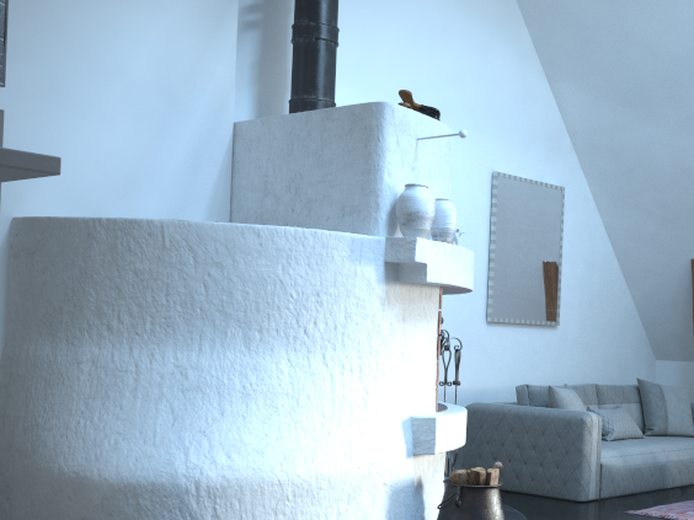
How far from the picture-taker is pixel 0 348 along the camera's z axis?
18.2 feet

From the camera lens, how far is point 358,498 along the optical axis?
5405 millimetres

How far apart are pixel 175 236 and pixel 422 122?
5.13 ft

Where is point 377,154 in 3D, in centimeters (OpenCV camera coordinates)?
(16, -55, 578)

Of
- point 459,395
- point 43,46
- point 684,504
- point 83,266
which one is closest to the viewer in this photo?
point 83,266

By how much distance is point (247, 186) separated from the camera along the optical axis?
6477mm

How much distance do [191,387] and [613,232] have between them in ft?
18.4

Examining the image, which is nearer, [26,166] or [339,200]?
[26,166]

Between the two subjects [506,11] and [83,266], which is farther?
[506,11]

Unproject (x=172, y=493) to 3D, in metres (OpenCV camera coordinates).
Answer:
(-0.76, 1.03, 4.81)

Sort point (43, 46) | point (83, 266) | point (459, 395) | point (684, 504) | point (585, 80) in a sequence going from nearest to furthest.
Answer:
point (83, 266) < point (43, 46) < point (684, 504) < point (459, 395) < point (585, 80)

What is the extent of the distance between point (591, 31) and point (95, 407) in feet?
17.3

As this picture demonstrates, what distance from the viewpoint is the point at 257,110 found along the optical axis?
274 inches

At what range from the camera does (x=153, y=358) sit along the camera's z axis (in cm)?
523

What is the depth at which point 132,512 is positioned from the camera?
4.80m

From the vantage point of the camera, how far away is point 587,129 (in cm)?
921

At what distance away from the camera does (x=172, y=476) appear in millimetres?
4832

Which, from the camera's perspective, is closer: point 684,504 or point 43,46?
point 43,46

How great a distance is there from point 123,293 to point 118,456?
830 mm

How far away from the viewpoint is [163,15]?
247 inches

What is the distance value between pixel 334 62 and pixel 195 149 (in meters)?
1.04

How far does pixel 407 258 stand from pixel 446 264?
0.33 m

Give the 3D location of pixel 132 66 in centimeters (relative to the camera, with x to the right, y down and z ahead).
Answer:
(-115, -104, 613)
